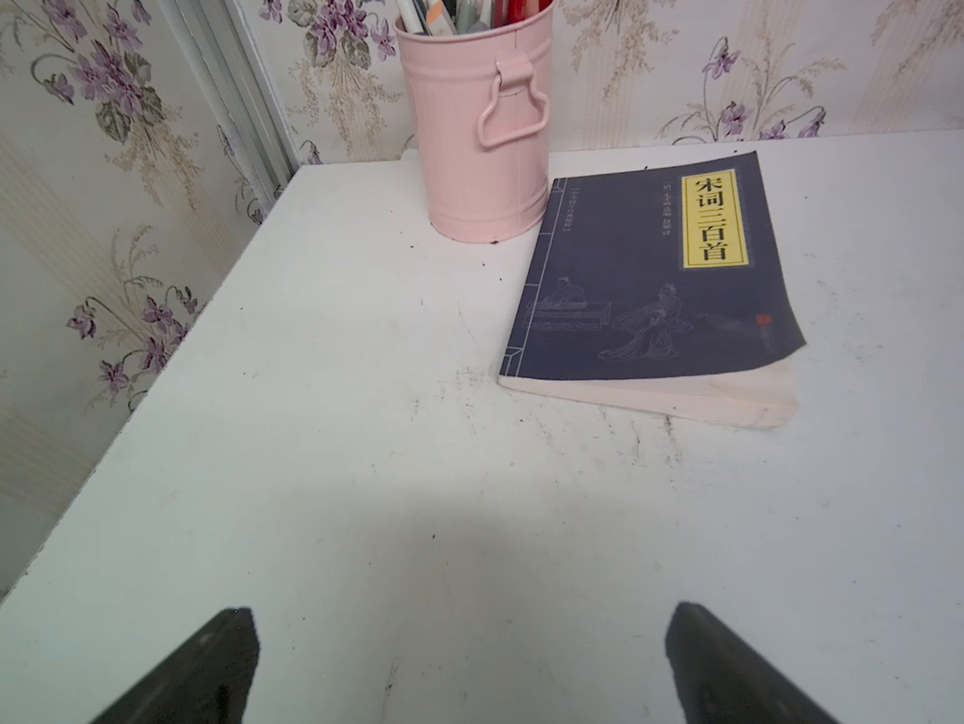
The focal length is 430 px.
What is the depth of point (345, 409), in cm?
24.1
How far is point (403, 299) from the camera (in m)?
0.288
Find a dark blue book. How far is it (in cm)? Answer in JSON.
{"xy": [653, 323], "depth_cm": 22.6}
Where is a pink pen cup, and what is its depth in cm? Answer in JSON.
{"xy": [477, 78], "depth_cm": 24.0}
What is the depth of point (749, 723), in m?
0.070
